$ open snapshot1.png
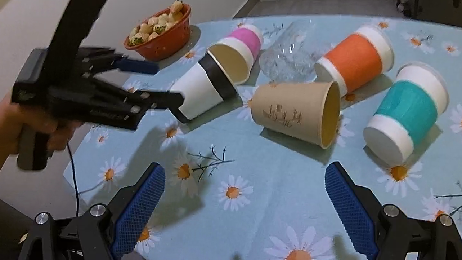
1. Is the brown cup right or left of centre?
right
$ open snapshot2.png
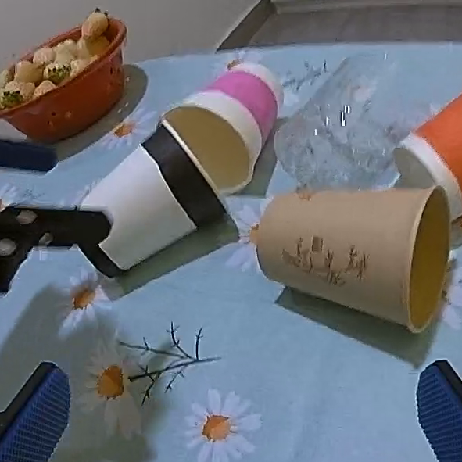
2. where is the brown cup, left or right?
right
